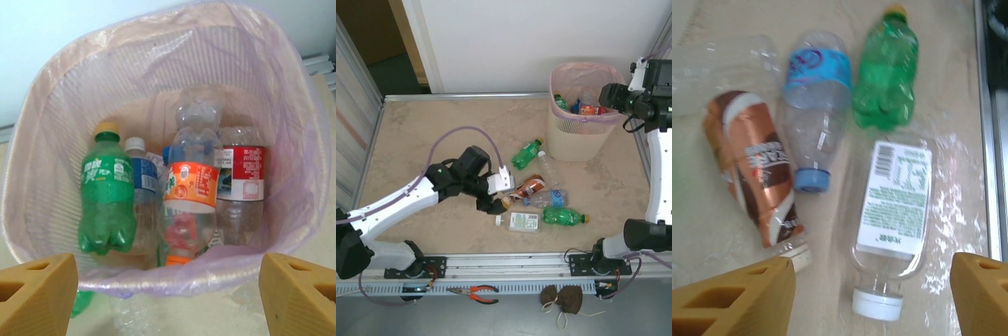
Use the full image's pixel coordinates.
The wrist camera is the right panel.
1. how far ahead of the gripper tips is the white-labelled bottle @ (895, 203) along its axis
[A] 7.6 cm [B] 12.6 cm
B
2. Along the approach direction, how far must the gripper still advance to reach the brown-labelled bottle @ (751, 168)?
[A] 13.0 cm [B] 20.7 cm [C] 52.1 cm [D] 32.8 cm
A
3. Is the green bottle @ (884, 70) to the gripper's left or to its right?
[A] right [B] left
A
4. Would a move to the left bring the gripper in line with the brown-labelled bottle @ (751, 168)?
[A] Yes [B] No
A
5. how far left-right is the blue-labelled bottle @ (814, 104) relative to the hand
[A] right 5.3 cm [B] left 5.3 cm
B
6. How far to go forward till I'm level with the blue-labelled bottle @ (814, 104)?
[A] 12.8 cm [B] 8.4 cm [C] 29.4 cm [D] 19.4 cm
D
